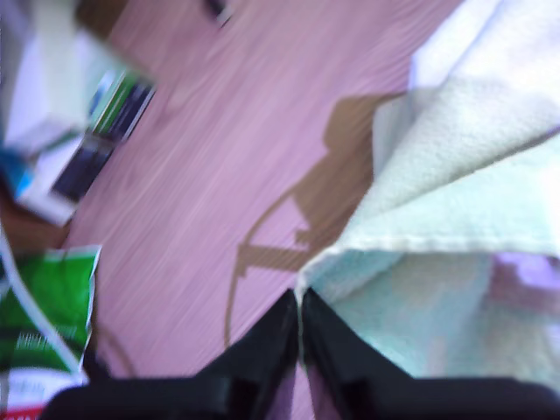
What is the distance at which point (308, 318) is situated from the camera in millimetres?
110

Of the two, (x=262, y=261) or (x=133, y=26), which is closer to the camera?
(x=262, y=261)

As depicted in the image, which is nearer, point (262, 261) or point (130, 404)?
point (130, 404)

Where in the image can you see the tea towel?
(438,262)

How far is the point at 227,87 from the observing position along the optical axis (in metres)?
0.27

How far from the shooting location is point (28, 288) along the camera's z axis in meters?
0.32

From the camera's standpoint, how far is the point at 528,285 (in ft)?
0.58

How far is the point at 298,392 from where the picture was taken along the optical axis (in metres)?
0.23

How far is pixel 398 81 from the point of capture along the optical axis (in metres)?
0.22

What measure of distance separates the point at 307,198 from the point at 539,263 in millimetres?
121

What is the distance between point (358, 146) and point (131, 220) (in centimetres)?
18.5

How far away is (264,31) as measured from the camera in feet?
0.86

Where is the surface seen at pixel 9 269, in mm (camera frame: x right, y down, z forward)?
(-203, 40, 290)

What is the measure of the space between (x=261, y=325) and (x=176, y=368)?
199 mm

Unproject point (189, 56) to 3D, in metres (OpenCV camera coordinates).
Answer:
(-0.071, -0.116, 0.291)

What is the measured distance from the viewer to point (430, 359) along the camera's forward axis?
187 mm

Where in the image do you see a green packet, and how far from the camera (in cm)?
(43, 306), 31.7 cm

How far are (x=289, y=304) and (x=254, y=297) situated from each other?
0.443 feet

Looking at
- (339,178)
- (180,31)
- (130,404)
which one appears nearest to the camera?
(130,404)
